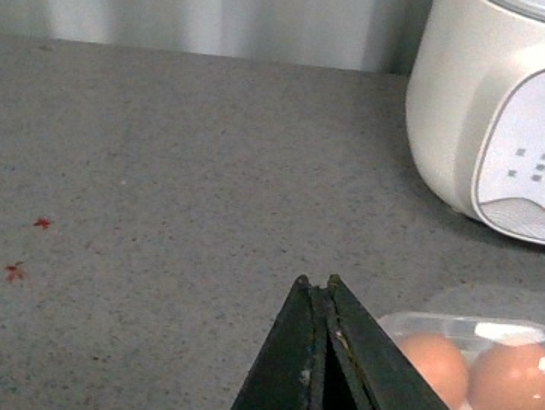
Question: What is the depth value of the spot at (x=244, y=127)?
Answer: 53.7 centimeters

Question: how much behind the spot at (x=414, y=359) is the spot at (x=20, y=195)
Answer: 15.0 centimeters

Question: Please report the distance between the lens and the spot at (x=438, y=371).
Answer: 27.9 centimeters

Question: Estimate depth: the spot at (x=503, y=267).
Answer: 41.9 centimeters

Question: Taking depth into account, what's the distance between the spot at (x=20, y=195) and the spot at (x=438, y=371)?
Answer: 30.9 centimeters

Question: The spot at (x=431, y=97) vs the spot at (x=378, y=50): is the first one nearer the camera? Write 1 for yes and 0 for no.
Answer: 1

